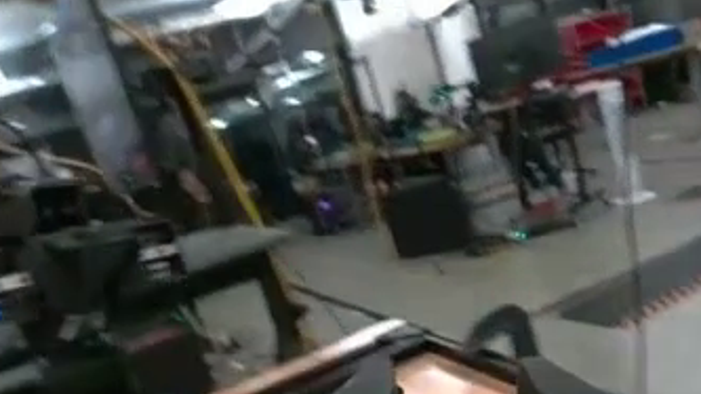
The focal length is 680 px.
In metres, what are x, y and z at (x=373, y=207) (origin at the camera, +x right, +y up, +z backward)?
(0.213, -0.102, -5.947)

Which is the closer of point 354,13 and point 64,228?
point 64,228

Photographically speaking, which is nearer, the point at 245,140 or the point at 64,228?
the point at 64,228

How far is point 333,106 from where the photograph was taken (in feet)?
19.470

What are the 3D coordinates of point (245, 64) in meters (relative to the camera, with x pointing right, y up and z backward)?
(-0.853, 1.080, -5.869)

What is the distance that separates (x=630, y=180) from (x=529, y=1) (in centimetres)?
172.4

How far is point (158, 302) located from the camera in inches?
24.63

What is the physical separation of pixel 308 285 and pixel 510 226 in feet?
5.171

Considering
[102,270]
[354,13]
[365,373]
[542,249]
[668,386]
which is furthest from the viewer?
[354,13]

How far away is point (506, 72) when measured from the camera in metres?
4.996

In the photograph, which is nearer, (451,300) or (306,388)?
(306,388)

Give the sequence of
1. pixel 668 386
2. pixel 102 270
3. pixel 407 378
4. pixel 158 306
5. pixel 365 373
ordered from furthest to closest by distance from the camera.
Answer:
pixel 668 386, pixel 407 378, pixel 158 306, pixel 102 270, pixel 365 373

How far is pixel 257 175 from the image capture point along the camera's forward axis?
19.567 ft

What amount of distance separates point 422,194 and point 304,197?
1.296 m

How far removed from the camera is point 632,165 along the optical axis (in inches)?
201.82

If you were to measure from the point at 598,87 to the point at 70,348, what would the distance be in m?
5.066

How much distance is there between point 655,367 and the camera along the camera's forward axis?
2.408 m

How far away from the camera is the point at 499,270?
431.0 centimetres

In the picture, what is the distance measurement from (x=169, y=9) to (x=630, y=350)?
4.145 m

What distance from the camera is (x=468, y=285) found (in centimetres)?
415.3

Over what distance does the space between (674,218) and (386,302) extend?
1.944 metres

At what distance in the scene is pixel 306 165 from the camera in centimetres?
597.1

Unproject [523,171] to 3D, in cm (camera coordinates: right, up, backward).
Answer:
(131.9, 18.6, -514.7)
